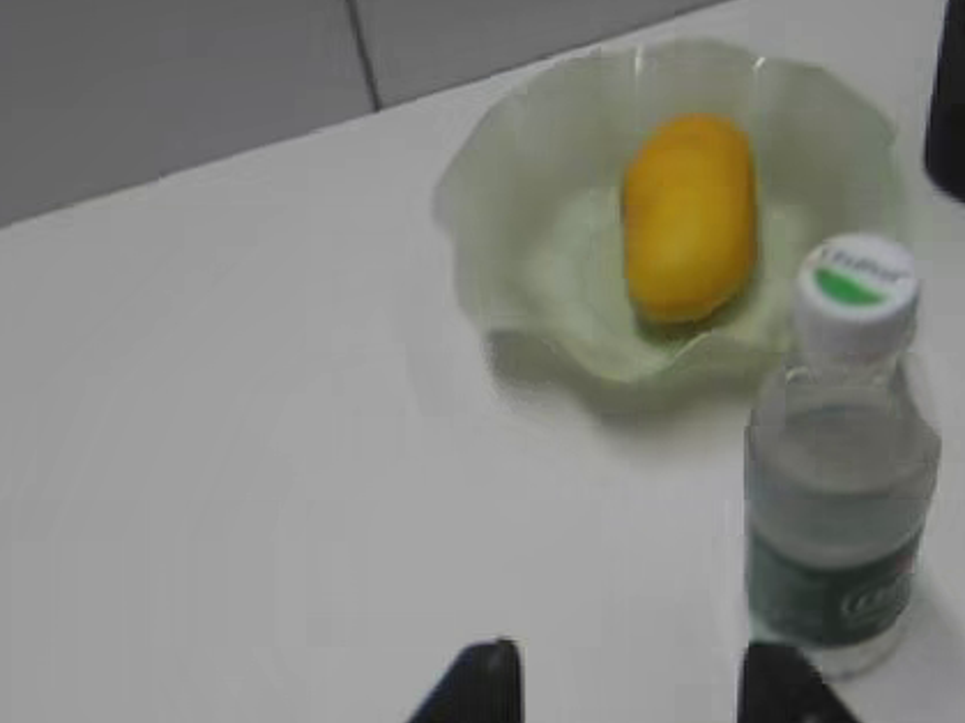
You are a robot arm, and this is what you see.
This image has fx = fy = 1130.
- How wide do my fingers need to spread to hold the bottle at (844, 440)?
- Around 5.5 cm.
- How wide do my fingers need to spread to hold the mango at (689, 180)?
- Around 5.9 cm.
- Between the bottle at (844, 440) and the mango at (689, 180), which is nearer the lens?
- The bottle.
